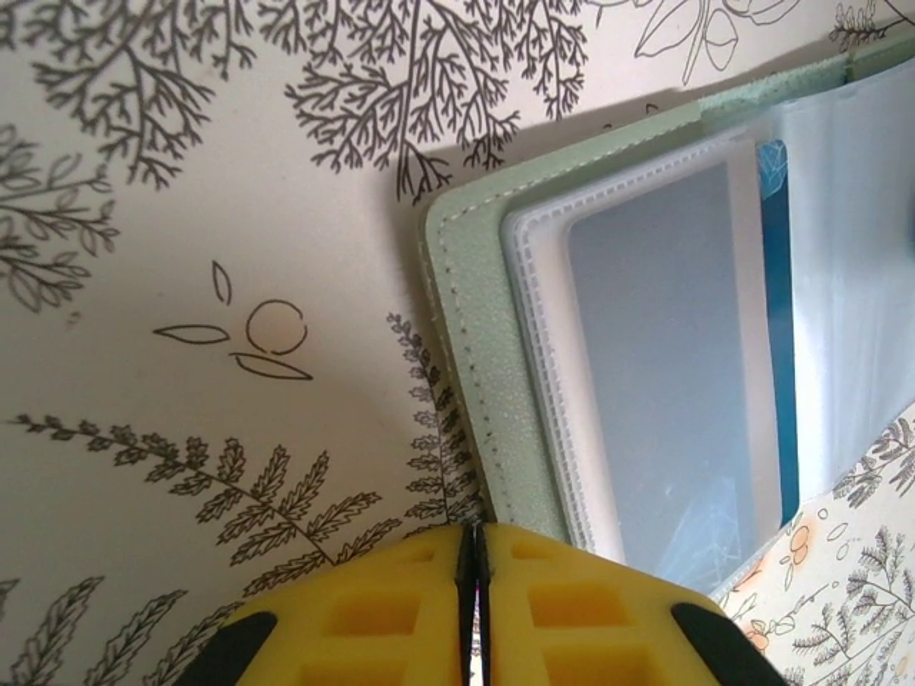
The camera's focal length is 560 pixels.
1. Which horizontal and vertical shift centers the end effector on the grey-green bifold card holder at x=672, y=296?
3cm right, 4cm up
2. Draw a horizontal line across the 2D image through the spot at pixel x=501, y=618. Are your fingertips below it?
no
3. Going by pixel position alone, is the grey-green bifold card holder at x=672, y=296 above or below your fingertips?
above
